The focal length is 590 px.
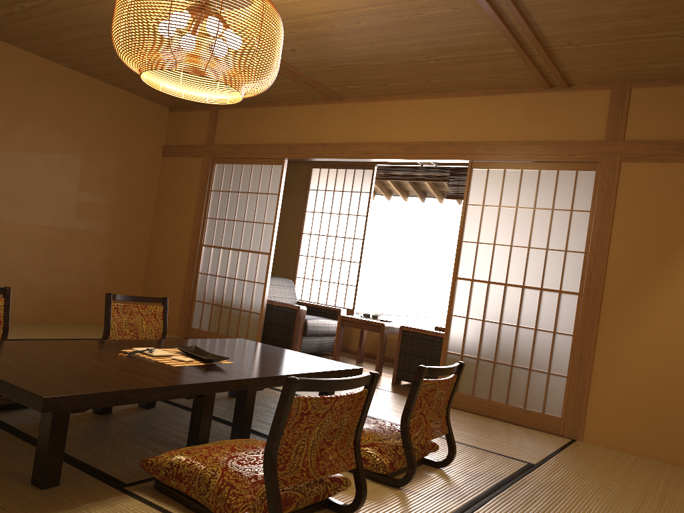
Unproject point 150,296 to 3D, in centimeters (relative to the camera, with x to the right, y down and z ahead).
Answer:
(-215, 31, 664)

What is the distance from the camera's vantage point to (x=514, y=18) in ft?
11.2

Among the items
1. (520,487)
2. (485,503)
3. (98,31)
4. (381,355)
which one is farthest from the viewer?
(381,355)

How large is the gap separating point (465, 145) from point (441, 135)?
0.80 ft

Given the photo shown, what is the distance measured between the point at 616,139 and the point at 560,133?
39 cm

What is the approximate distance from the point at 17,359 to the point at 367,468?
5.05 feet

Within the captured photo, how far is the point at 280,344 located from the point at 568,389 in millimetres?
2884

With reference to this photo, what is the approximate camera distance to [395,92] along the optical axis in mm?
5052

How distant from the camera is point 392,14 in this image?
11.8 ft

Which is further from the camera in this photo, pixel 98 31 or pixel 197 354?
pixel 98 31

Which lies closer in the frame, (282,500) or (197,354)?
(282,500)

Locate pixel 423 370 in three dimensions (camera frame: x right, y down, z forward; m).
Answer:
(0.35, 0.44, 2.56)

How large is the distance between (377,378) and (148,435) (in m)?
1.28

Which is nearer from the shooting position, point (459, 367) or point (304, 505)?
point (304, 505)

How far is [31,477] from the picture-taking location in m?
2.08

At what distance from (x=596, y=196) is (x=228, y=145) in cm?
366

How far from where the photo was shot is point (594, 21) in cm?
332

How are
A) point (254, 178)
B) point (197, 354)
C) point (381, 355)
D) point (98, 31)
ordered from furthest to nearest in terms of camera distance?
point (254, 178)
point (381, 355)
point (98, 31)
point (197, 354)

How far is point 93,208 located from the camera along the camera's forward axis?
6110 mm

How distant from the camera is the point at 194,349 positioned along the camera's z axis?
3173 mm

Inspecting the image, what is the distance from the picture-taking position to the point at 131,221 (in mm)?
6513

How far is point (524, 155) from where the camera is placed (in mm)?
4451

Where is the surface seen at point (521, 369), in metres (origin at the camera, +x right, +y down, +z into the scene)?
(2.07, 1.17, 6.82)
